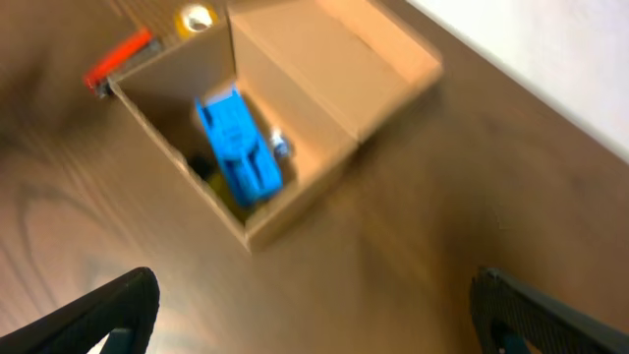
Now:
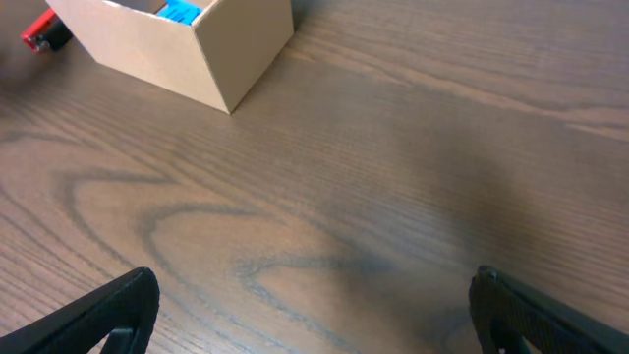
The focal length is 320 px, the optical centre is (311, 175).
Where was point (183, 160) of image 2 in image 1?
[196, 289]
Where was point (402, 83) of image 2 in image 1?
[412, 281]
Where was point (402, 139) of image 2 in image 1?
[388, 346]
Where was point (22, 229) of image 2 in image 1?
[35, 308]
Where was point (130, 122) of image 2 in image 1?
[160, 223]
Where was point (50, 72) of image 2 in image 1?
[100, 123]
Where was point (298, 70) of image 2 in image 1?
[328, 226]
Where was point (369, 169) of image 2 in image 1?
out of view
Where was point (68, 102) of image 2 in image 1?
[109, 171]
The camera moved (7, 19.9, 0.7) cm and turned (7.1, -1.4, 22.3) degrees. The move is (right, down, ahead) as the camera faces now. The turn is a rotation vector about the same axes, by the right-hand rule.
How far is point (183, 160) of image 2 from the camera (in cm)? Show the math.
Match in image 1: (196, 289)
Lens distortion: small
Corrected for the turn = (196, 289) rotated by (-7.1, 1.4, -22.3) degrees = (260, 371)
Shift in y = 371 - 160 = 211 px
Pixels from centre = 371 - 175 = 196 px
Depth = (focal length × move down - pixels from centre × move ahead) / shift = (320 × 19.9 - 196 × 0.7) / 211 = (6368 - 137.2) / 211 = 6230.8 / 211 = 29.5 cm
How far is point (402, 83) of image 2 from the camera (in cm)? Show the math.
Match in image 1: (412, 281)
Lens distortion: small
Corrected for the turn = (412, 281) rotated by (-7.1, 1.4, -22.3) degrees = (467, 276)
Shift in y = 276 - 83 = 193 px
Pixels from centre = 276 - 175 = 101 px
Depth = (focal length × move down - pixels from centre × move ahead) / shift = (320 × 19.9 - 101 × 0.7) / 193 = (6368 - 70.7) / 193 = 6297.3 / 193 = 32.6 cm
